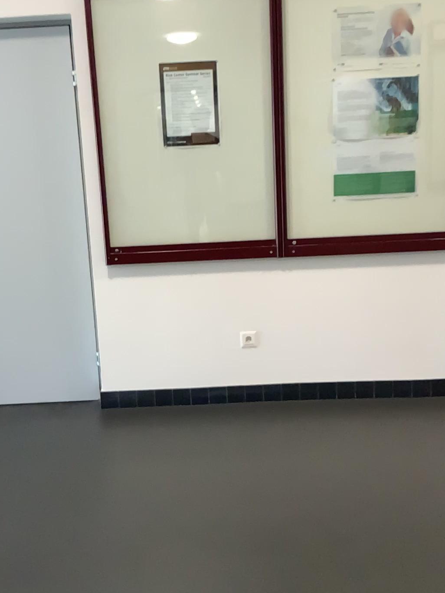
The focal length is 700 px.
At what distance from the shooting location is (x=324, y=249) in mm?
3593

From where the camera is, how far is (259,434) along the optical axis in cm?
337

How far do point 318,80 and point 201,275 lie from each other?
1.14 metres

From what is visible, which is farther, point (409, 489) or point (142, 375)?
point (142, 375)

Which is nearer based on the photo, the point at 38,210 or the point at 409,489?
the point at 409,489

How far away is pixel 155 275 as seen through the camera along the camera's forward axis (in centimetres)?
363

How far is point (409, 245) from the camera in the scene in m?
3.59

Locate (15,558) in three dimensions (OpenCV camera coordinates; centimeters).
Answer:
(-72, 91, 243)

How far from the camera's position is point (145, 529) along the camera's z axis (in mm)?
2585

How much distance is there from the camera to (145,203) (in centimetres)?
354

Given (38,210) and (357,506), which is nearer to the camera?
(357,506)

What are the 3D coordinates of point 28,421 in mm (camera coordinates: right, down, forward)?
(-1016, 656, 3639)

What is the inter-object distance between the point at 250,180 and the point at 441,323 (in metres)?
1.26

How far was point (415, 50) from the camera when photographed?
3.36m

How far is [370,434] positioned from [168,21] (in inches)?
86.6

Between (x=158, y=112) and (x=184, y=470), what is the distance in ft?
5.65

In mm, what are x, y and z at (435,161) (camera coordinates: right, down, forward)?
(1061, -674, 3479)

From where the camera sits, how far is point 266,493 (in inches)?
111

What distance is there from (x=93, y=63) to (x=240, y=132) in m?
0.79

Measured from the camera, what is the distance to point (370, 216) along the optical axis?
3.56m

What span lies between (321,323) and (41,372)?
5.12ft
